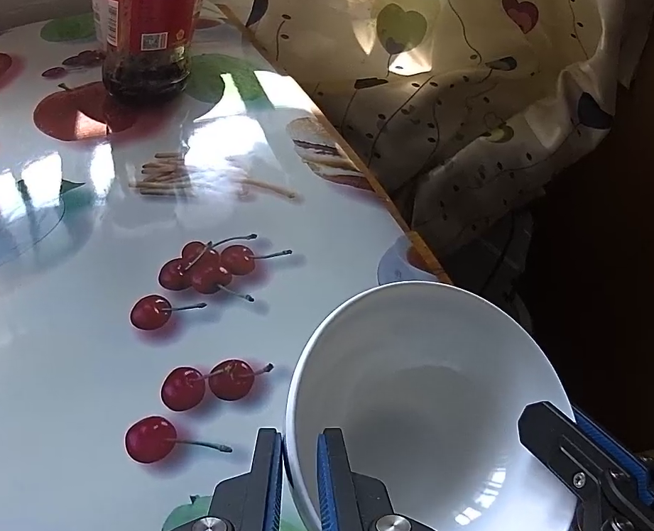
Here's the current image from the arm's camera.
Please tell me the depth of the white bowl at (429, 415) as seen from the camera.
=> 159 mm
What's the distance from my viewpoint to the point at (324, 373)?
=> 134 mm
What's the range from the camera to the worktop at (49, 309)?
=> 167 mm
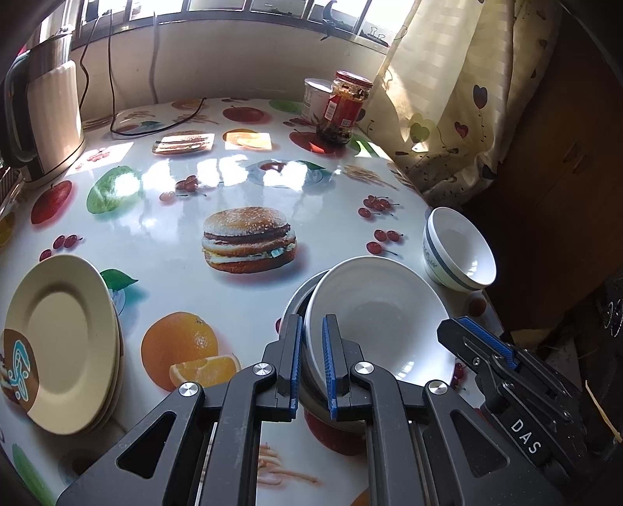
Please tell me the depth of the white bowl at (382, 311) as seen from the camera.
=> 159 mm
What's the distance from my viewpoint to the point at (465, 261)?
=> 266 mm
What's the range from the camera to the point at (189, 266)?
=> 194 mm
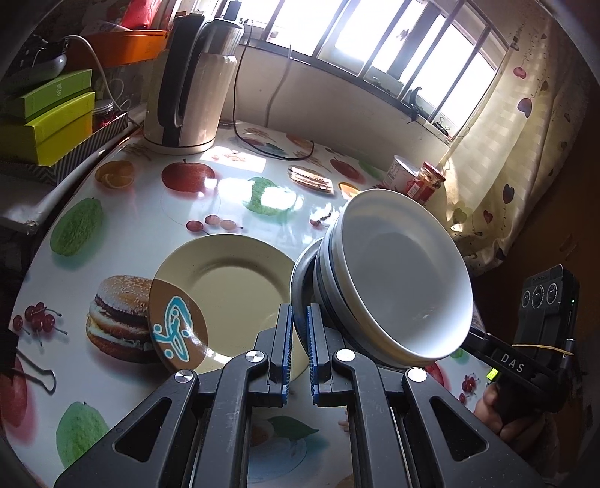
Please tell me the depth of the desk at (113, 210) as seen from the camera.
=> 210 mm
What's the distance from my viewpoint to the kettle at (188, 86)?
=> 240 mm
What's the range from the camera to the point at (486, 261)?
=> 579 mm
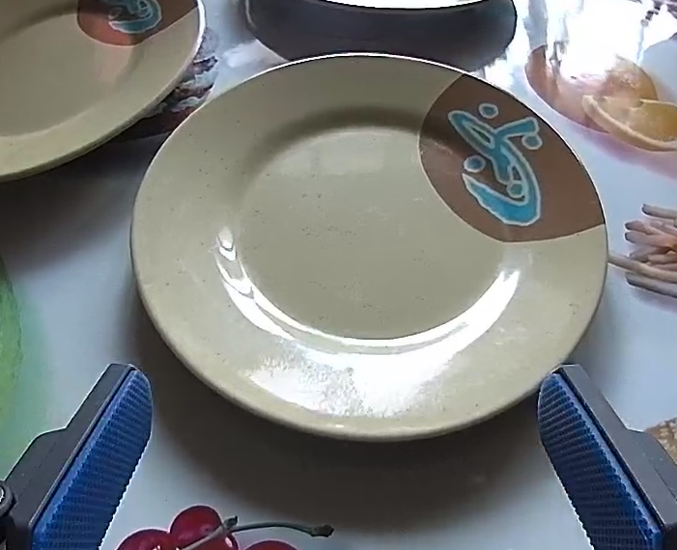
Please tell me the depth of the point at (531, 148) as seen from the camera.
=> 197 mm
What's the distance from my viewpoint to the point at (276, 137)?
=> 206 mm
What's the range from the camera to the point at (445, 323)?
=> 169 mm
